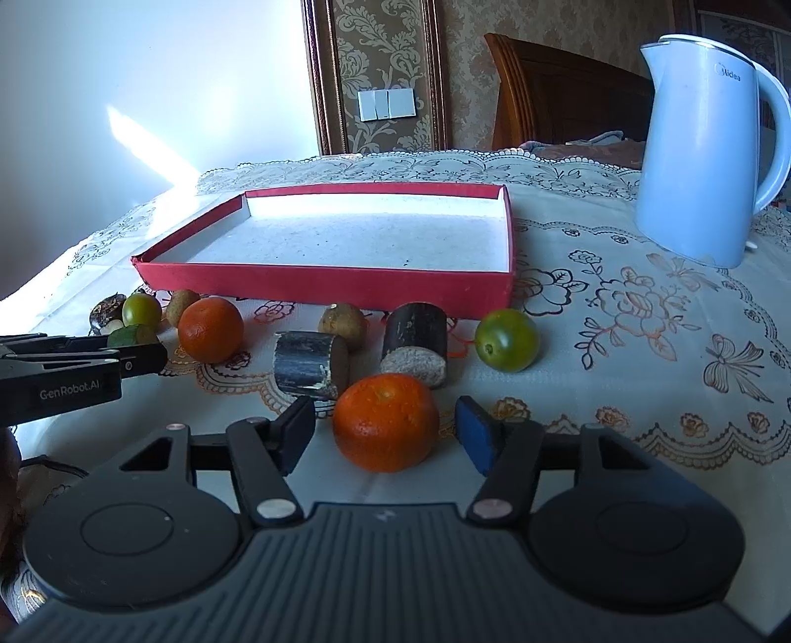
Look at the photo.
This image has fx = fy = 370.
After a 180-degree roll of the camera about its lens axis, is the green fruit @ (x=506, y=336) pictured to the left or right of the orange fruit @ (x=385, y=418)?

left

If the green fruit @ (x=506, y=336) is struck on the side facing away from the orange fruit @ (x=385, y=418), which way does it get knocked from the camera's view, right or left?

left

